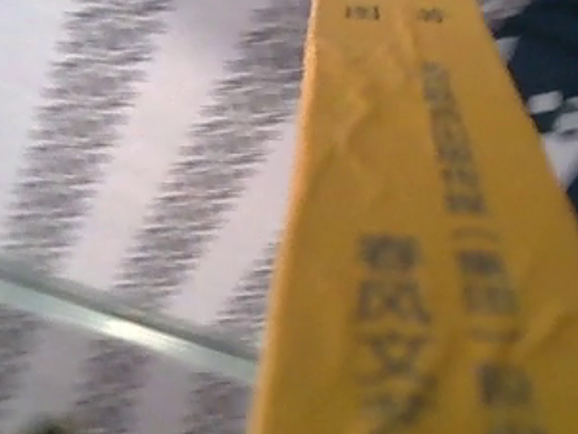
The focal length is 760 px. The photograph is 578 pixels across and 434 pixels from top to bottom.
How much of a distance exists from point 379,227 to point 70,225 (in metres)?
0.850

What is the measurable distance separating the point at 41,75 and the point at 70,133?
69 mm

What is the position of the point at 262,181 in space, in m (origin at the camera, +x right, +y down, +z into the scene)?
(-0.026, -0.036, 0.785)

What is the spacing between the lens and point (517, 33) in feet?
1.893

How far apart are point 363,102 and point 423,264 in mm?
26

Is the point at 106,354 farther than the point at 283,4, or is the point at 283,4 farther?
the point at 106,354

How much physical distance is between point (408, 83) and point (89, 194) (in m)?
0.783

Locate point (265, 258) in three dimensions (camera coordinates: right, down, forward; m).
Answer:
(-0.025, 0.048, 0.877)

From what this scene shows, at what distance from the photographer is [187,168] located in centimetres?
78.7

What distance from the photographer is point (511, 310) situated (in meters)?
0.064

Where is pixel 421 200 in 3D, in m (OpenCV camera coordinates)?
(0.013, -0.002, 0.074)

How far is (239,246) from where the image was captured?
86.6cm

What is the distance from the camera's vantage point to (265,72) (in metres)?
0.683

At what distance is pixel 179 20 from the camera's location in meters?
0.656

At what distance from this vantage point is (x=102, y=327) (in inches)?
38.28

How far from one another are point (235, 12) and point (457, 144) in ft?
1.928

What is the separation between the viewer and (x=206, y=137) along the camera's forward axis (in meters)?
0.751

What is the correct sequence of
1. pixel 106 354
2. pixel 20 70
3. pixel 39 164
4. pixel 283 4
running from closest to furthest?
pixel 283 4
pixel 20 70
pixel 39 164
pixel 106 354

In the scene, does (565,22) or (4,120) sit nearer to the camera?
(565,22)

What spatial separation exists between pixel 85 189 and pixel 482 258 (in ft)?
2.619

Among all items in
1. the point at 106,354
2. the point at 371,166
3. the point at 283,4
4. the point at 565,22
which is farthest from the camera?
the point at 106,354

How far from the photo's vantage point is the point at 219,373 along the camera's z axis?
1.007 m

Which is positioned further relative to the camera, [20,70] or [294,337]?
[20,70]
